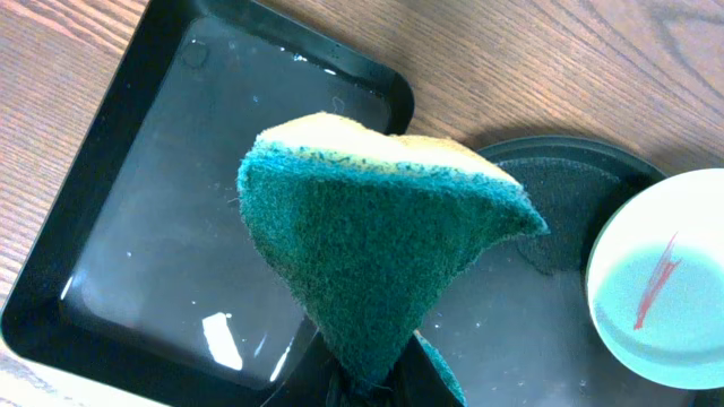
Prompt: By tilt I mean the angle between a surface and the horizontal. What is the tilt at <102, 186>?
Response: ~76 deg

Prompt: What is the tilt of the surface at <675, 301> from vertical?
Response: ~83 deg

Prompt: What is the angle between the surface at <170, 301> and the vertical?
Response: ~90 deg

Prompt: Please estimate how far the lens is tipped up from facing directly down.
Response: ~8 deg

